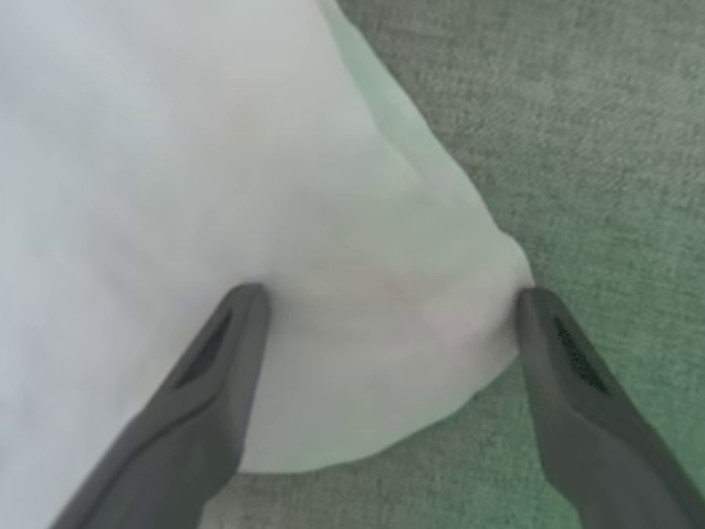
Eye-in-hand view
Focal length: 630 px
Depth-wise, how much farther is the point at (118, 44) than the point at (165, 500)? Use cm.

2.5

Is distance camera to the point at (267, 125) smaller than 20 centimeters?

yes

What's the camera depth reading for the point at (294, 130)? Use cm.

9.4

